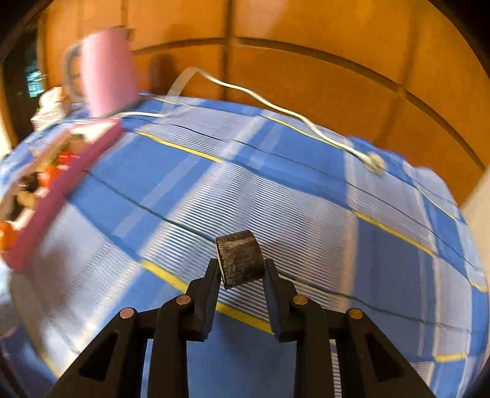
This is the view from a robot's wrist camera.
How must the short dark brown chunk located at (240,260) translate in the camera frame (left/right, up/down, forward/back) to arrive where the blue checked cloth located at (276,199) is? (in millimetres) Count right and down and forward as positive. [38, -42, 99]
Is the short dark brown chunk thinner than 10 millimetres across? no
